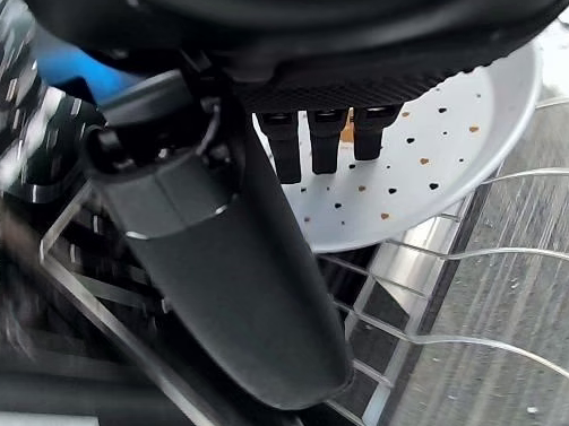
Of the point at [111, 44] and the point at [15, 283], nearest the camera position is the point at [111, 44].
Between the point at [324, 366] and the point at [390, 67], the nearer to the camera turns out to be the point at [390, 67].
Seen from the camera, the point at [114, 206] lies at a depth of fifty-seven millimetres.
The estimated depth of the point at [259, 296] from the camera is sixty-eight millimetres.
The camera is separated from the point at [286, 381] by eighty-three millimetres.
Taking depth into account, the point at [15, 283] and the point at [390, 67] are one hundred seventy-three millimetres apart.
